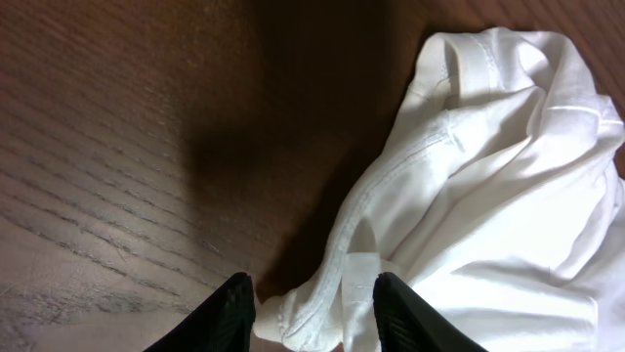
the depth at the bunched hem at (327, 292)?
12.1 centimeters
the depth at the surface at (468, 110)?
14.1 centimeters
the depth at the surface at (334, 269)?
12.4 centimeters
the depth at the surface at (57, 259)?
12.5 centimeters
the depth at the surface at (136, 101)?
12.6 centimeters
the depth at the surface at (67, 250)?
12.5 centimeters
